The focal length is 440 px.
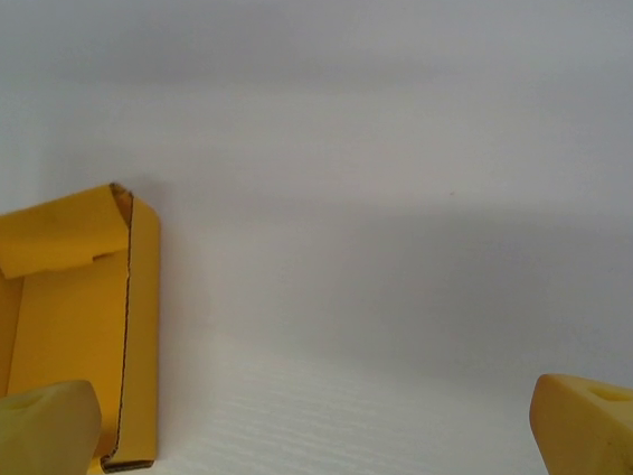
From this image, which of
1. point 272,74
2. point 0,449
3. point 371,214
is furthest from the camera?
point 272,74

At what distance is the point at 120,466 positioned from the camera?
20.0cm

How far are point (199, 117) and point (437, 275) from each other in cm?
19.5

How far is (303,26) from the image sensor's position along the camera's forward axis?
1.060 ft

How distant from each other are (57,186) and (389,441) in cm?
27.5

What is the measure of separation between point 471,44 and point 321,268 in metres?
0.180

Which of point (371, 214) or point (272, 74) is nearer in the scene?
point (371, 214)

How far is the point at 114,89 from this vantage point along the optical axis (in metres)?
0.336

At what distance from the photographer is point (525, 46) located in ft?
0.909

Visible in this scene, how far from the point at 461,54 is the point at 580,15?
0.257 ft

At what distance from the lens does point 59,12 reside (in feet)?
1.288

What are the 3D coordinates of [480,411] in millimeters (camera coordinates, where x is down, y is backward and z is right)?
(79, -200, 75)

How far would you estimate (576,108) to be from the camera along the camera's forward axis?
25.2cm

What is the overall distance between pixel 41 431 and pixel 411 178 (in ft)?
0.713

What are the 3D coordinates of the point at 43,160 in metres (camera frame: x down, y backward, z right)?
(-0.057, -0.320, -0.204)

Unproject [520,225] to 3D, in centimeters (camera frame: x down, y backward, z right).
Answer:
(-0.6, -23.1, 10.7)

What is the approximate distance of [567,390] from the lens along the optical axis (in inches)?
3.29

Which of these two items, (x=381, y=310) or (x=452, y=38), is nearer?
(x=381, y=310)

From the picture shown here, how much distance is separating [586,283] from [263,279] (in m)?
0.165

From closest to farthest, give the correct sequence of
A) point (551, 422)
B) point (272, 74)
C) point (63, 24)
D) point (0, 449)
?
point (0, 449)
point (551, 422)
point (272, 74)
point (63, 24)

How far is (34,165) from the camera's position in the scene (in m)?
0.319

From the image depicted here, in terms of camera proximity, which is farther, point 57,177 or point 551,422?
point 57,177

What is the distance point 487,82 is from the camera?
27.1 centimetres
